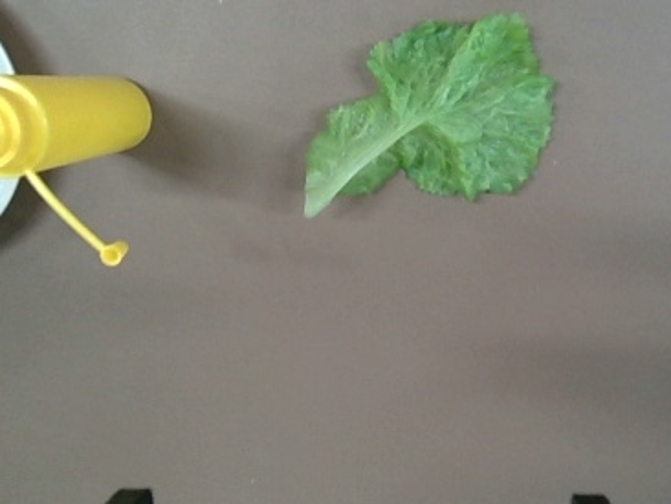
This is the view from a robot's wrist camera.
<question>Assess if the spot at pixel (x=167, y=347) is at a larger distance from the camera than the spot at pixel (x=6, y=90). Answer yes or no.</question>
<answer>Yes</answer>
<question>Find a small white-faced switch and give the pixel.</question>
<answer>The camera can't see the small white-faced switch from here.</answer>
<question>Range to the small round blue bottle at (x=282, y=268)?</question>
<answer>I can't find the small round blue bottle in this picture.</answer>
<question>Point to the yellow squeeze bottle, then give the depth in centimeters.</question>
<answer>(x=54, y=121), 35.2 centimeters</answer>
